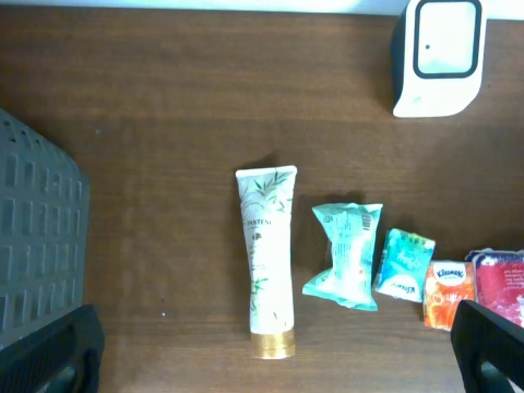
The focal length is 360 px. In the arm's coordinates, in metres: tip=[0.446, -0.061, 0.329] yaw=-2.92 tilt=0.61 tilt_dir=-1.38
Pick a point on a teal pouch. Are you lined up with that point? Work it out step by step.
Teal pouch: pixel (348, 219)
Going straight down, the gripper lands at: (273, 268)
Error right in the picture ≈ 0.084 m
Error up in the picture ≈ 0.054 m
Picture right, in the arm's axes = (cos(yaw), sin(yaw)) = (cos(-2.92), sin(-2.92)) = (-0.976, -0.220)
Picture up, in the arm's axes = (-sin(yaw), cos(yaw)) = (0.220, -0.976)
Move = error right × picture right + error up × picture up = 0.084 × (-0.976, -0.220) + 0.054 × (0.220, -0.976) = (-0.070, -0.071) m
Target = tip + move = (0.446, -0.061) + (-0.070, -0.071) = (0.376, -0.132) m
Length of the move = √((-0.070)² + (-0.071)²) = 0.100 m
Lined up (within 0.02 m)? 0.100 ≥ 0.02, so no
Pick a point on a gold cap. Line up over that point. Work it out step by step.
Gold cap: pixel (273, 345)
Going straight down, the gripper lands at: (273, 268)
Error right in the picture ≈ 0.002 m
Error up in the picture ≈ -0.081 m
Picture right, in the arm's axes = (cos(yaw), sin(yaw)) = (cos(-2.92), sin(-2.92)) = (-0.976, -0.220)
Picture up, in the arm's axes = (-sin(yaw), cos(yaw)) = (0.220, -0.976)
Move = error right × picture right + error up × picture up = 0.002 × (-0.976, -0.220) + (-0.081) × (0.220, -0.976) = (-0.020, 0.079) m
Target = tip + move = (0.446, -0.061) + (-0.020, 0.079) = (0.426, 0.018) m
Length of the move = √((-0.020)² + 0.079²) = 0.081 m
Lined up to begin with (within 0.02 m)? 0.081 ≥ 0.02, so no
